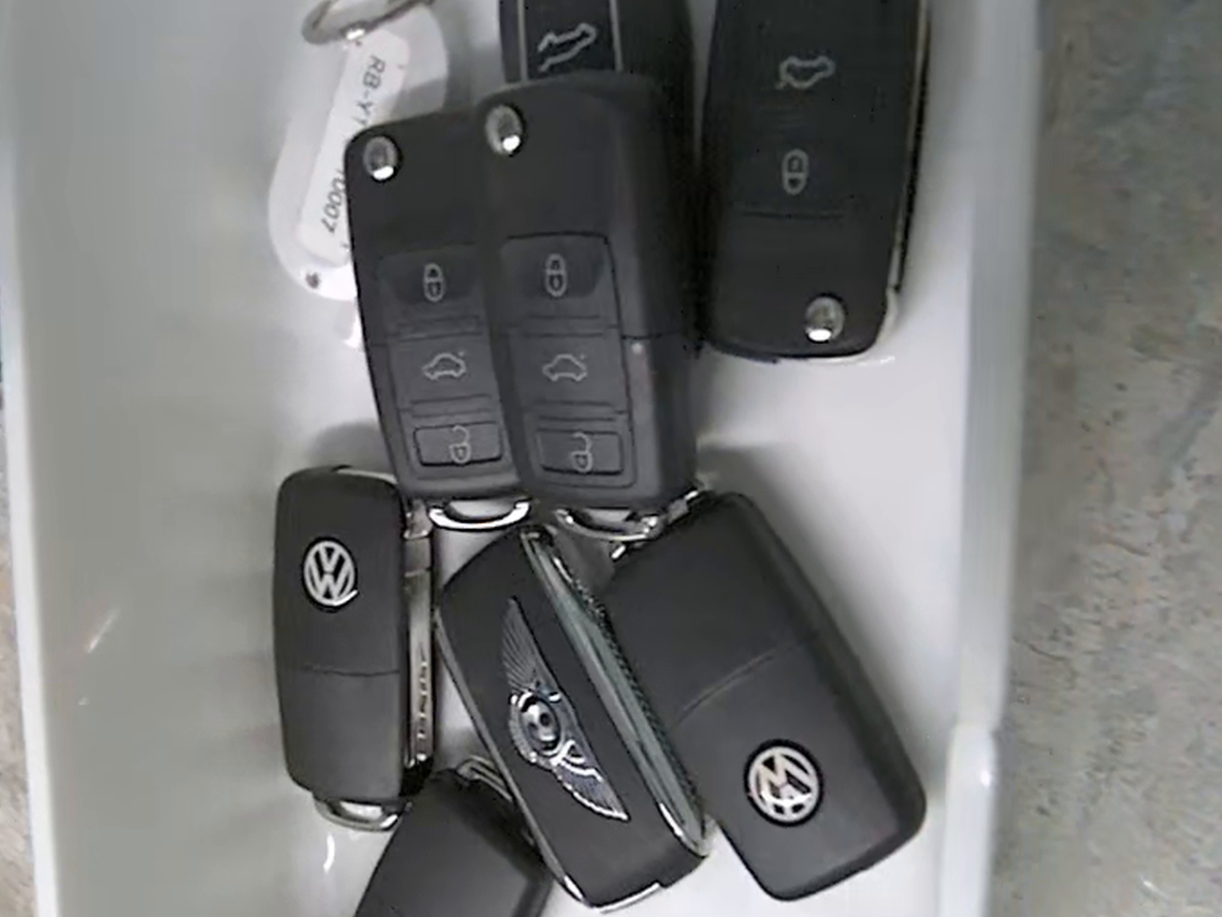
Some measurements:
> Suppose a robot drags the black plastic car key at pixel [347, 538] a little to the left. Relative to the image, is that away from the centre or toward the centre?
away from the centre
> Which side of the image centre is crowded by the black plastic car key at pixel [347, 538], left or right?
left
